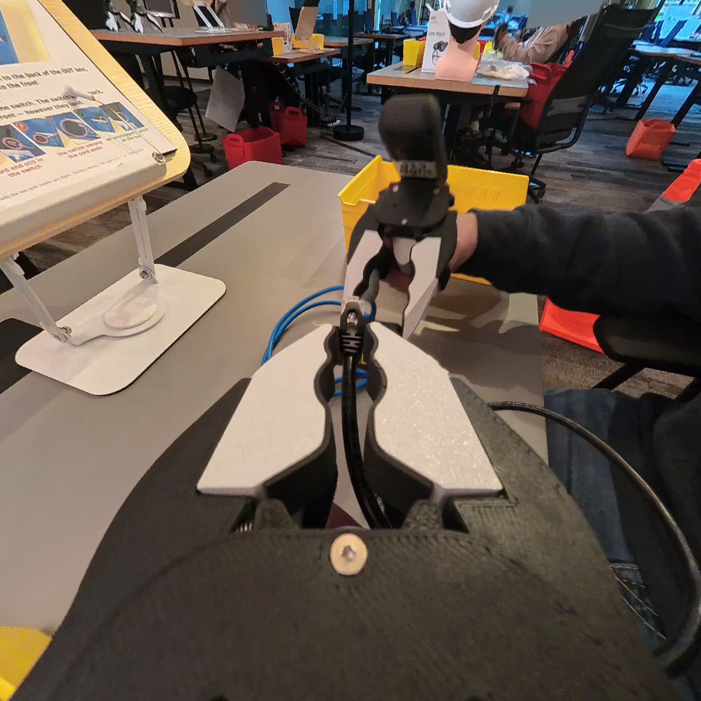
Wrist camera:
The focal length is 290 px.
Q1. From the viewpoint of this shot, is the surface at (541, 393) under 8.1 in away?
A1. Nope.

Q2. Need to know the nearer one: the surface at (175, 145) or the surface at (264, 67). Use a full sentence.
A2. The nearer to the camera, of the surface at (175, 145) and the surface at (264, 67), is the surface at (175, 145).

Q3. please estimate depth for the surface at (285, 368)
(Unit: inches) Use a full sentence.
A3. The surface at (285, 368) lies at roughly 3.8 in from the camera.

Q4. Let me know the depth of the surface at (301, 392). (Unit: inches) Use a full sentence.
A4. The distance between the lens and the surface at (301, 392) is 3.5 in.

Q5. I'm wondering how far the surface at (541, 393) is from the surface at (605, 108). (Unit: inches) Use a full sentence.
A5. The distance from the surface at (605, 108) to the surface at (541, 393) is 278.9 in.

